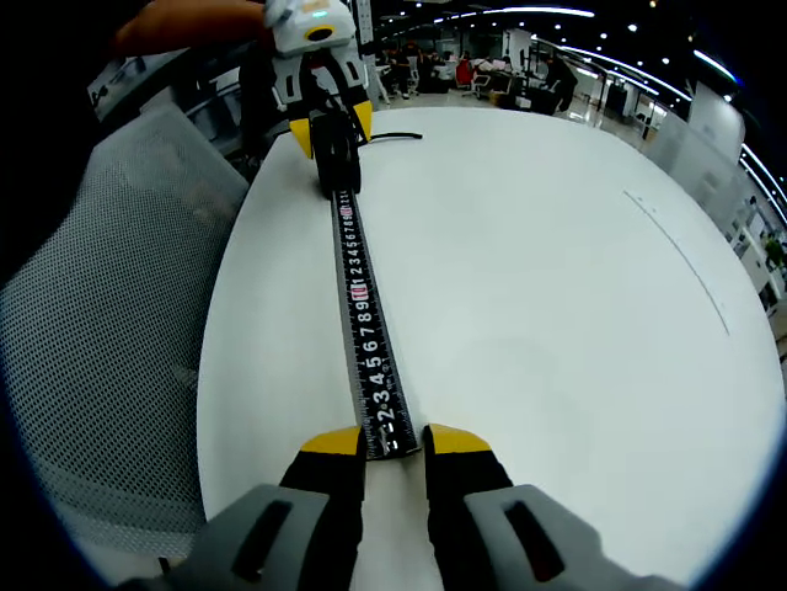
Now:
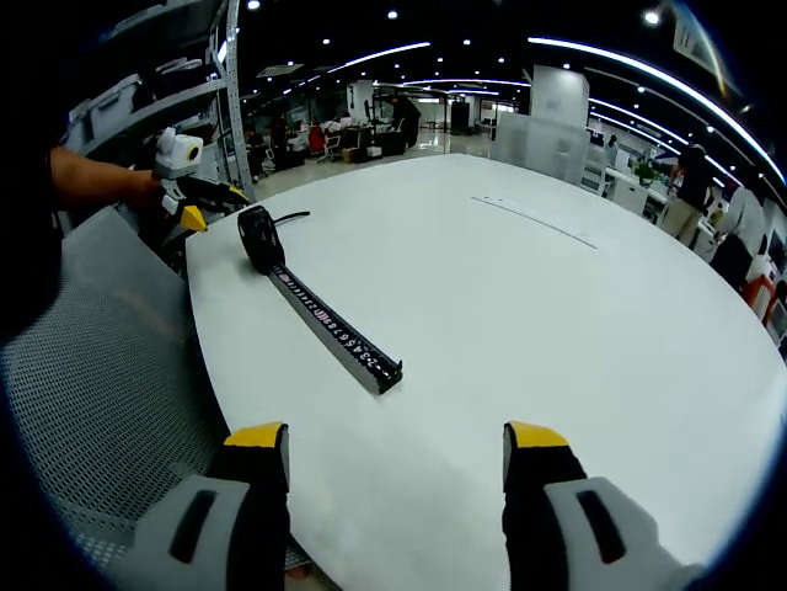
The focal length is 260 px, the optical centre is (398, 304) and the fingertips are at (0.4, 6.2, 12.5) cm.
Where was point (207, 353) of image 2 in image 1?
[216, 292]
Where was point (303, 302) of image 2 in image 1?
[346, 258]
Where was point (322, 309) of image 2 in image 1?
[365, 279]
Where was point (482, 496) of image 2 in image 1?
out of view
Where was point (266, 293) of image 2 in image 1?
[319, 228]
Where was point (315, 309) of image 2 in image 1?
[356, 277]
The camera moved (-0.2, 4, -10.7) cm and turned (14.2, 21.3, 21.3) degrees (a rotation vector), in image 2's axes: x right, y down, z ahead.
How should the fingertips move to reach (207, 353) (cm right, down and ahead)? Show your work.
In image 1: (216, 292)
Lens distortion: significant, but it mostly cancels in the depth
Corrected for the turn = (216, 292) rotated by (-14.2, -21.3, -21.3) degrees = (16, 499)
Shift in x = 16 − 207 = -191 px
Pixels from centre = 16 − 398 = -382 px
Depth = (focal length × move right − pixels from centre × move ahead) / shift = (260 × (-0.2) − (-382) × (-10.7)) / (-191) = (-52 − 4087.4) / (-191) = -4139.4 / (-191) = 21.7 cm
Right of the camera ≈ -20.1 cm
Down from the camera ≈ 5.2 cm
From the fingertips = (right, down, depth) − fingertips = (-20.1, 5.2, 21.7) − (0.4, 6.2, 12.5) = (-20.5, -1.0, 9.2) cm
Between the fingers? no
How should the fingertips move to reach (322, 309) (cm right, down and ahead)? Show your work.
In image 1: (365, 279)
Lens distortion: small
Corrected for the turn = (365, 279) rotated by (-14.2, -21.3, -21.3) degrees = (262, 380)
Shift in y = 380 − 309 = 71 px
Pixels from centre = 380 − 304 = 76 px
Depth = (focal length × move down − pixels from centre × move ahead) / shift = (260 × 4 − 76 × (-10.7)) / 71 = (1040 − (-813.2)) / 71 = 1853.2 / 71 = 26.1 cm
Right of the camera ≈ -7.8 cm
Down from the camera ≈ 0.5 cm
From the fingertips = (right, down, depth) − fingertips = (-7.8, 0.5, 26.1) − (0.4, 6.2, 12.5) = (-8.2, -5.7, 13.6) cm
Between the fingers? no
